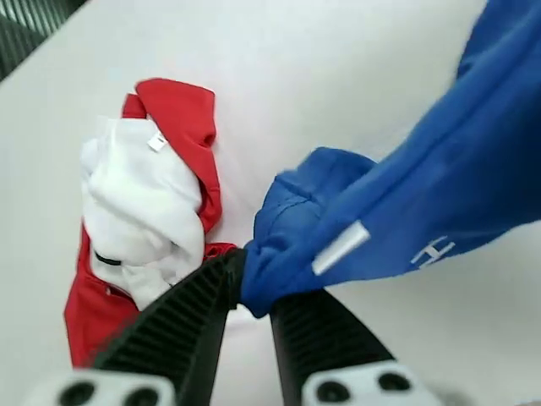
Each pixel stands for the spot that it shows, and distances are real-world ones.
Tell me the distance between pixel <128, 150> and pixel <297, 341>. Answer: 11.8 inches
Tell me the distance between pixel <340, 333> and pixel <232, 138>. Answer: 11.1 inches
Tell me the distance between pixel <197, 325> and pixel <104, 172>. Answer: 11.0 inches
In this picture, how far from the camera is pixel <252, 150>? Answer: 13.6 inches
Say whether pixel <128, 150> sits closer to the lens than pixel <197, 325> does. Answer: No
